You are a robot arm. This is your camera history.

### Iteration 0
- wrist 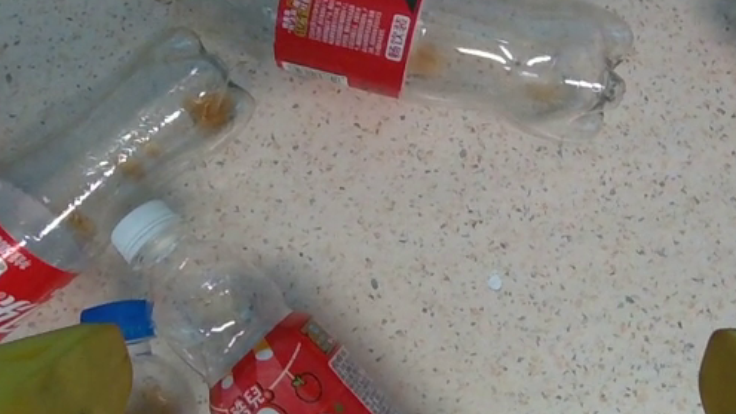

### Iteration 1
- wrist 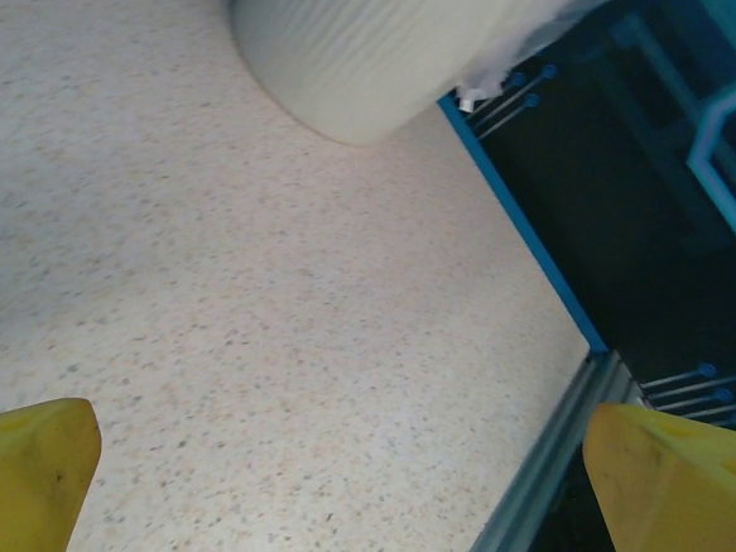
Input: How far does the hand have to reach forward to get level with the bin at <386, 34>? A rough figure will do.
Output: 364 millimetres
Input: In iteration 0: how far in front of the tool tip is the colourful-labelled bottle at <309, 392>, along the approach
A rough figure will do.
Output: 95 millimetres
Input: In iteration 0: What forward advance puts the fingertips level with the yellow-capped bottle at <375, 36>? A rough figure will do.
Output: 191 millimetres
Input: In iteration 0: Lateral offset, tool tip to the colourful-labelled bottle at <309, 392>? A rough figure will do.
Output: left 42 millimetres
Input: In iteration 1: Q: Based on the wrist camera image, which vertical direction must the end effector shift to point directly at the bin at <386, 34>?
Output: up
